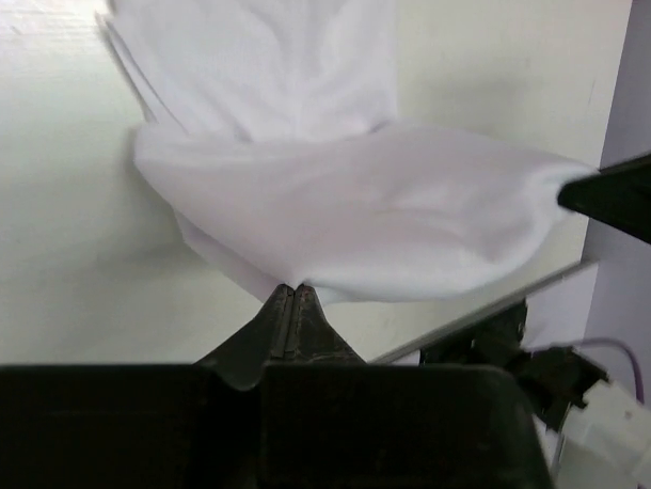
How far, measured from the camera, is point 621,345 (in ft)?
2.27

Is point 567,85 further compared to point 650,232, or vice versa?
point 567,85

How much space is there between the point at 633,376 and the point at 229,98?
76.3 cm

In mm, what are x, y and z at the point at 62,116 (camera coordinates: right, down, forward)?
(-162, -79, 251)

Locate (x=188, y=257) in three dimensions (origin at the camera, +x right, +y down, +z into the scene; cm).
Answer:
(-10.7, 1.0, 32.4)

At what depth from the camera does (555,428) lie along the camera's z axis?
45.0 cm

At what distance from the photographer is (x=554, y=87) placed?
0.50 meters

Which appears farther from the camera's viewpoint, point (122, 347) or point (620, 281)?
point (620, 281)

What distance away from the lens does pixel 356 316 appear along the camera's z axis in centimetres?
44.6

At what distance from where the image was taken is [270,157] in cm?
30.4

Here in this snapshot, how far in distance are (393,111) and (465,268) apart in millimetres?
218

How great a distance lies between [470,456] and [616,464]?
0.52 m

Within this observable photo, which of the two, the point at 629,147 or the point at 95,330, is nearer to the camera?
the point at 95,330

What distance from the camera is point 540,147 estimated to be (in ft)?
1.73

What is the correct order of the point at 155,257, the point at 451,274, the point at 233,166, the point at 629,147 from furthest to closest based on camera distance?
the point at 629,147 → the point at 155,257 → the point at 233,166 → the point at 451,274

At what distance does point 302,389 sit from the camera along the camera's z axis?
0.03 meters

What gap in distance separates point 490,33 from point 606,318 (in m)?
0.53

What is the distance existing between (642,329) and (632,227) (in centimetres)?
54.8

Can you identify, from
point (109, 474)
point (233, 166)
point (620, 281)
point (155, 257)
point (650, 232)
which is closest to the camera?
point (109, 474)

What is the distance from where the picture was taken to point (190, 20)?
27.3cm

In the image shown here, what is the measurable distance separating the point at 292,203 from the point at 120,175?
126mm

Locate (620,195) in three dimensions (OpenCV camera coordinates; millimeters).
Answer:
(163, -27, 235)

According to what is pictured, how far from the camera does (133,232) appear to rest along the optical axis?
0.30 m
